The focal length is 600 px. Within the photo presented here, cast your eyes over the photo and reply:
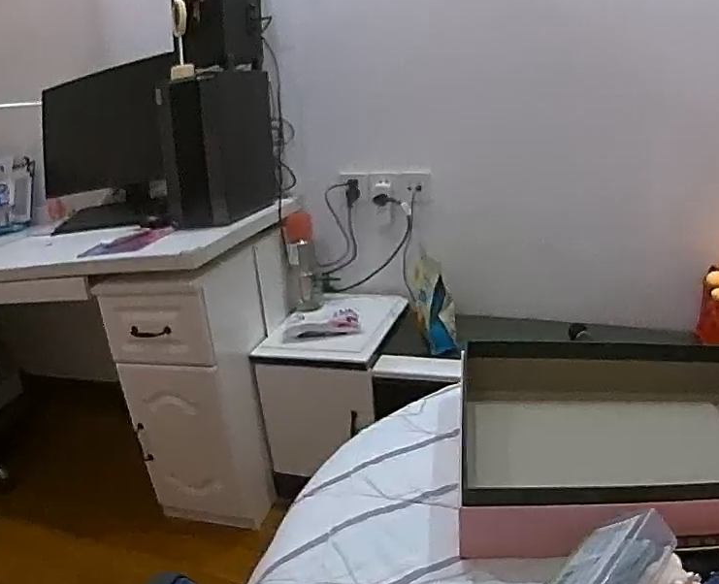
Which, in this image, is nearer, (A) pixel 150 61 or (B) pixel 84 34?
(A) pixel 150 61

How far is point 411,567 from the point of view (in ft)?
1.205

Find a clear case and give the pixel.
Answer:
[611, 569]

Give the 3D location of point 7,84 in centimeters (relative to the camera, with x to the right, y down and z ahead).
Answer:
(-133.5, -83.2, 188.4)

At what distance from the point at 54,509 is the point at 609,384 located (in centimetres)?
163.1

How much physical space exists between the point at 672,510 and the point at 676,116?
1.259 meters

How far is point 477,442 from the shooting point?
0.502m

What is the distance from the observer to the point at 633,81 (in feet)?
4.276

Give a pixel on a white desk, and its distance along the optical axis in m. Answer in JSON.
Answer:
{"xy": [102, 269], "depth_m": 1.268}

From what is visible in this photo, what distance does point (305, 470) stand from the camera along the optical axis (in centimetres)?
149.9

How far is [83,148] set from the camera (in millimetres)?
1640

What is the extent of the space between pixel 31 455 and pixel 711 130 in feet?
7.590

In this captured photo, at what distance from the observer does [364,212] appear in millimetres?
1617

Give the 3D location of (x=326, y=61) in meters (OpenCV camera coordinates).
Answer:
(-0.102, -0.620, 1.524)

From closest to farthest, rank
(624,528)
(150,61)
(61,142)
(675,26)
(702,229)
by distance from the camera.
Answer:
(624,528) < (675,26) < (702,229) < (150,61) < (61,142)

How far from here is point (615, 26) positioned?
4.184 ft

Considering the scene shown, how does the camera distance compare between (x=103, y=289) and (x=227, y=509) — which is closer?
(x=103, y=289)

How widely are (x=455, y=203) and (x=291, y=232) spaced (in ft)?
1.411

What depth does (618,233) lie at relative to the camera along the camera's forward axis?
56.39 inches
